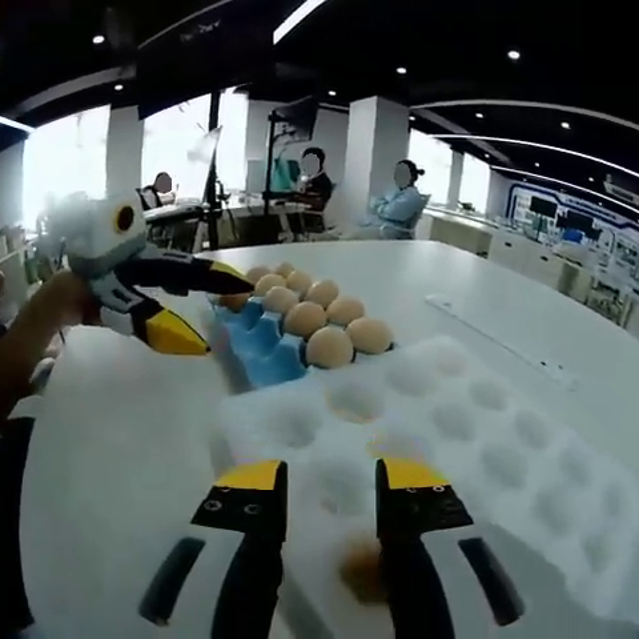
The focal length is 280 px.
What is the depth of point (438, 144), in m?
5.17
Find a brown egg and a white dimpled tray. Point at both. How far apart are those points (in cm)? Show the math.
Brown egg: at (372, 336), depth: about 25.3 cm
White dimpled tray: at (425, 402), depth: about 19.9 cm
Offset across the image: about 6.0 cm
Depth offset = 25.3 - 19.9 = 5.4 cm
Distance = sqrt(offset across the image^2 + depth offset^2) = sqrt(6.0^2 + 5.4^2) = 8.1 cm
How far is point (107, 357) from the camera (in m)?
0.25
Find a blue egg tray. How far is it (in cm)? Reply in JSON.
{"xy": [270, 356], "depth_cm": 24.7}
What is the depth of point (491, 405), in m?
0.20
